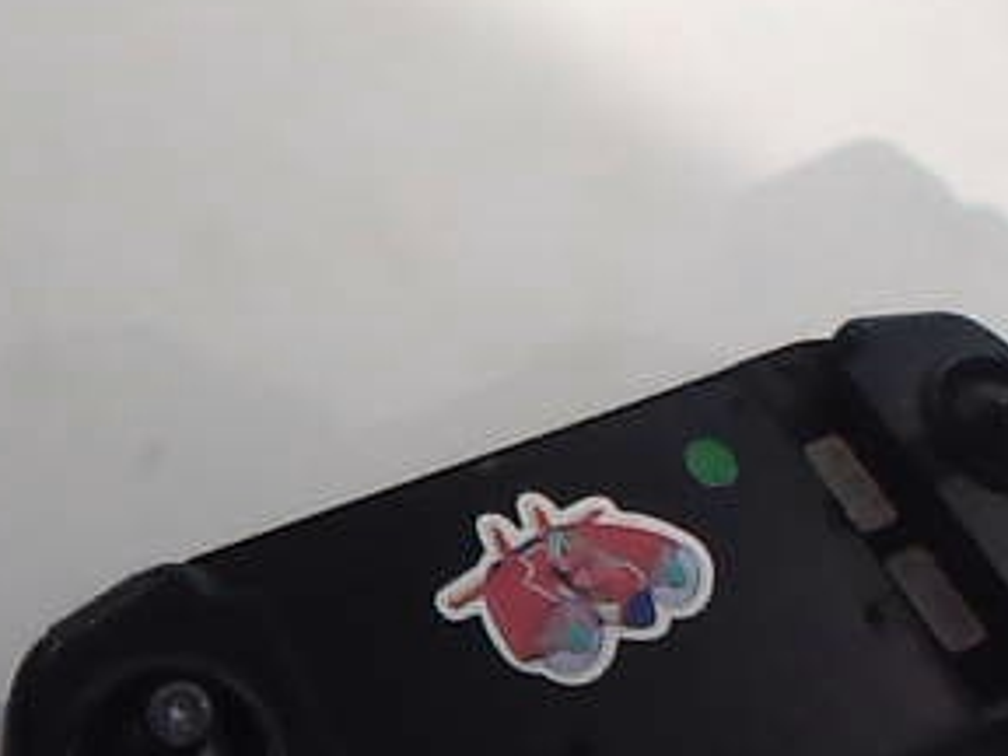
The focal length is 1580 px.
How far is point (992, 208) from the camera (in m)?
0.403
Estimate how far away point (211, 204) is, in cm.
34.6
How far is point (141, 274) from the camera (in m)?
0.331
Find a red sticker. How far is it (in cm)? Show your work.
Position in the image: (579, 579)
Opposite edges: (477, 530), (663, 636)
Span in the image = √((663 − 477)² + (636 − 530)²) = 214 px
True span ≈ 3.6 cm
Distance = focal length × true span ÷ span in the image = 1580 × 3.6 ÷ 214 = 26.6 cm
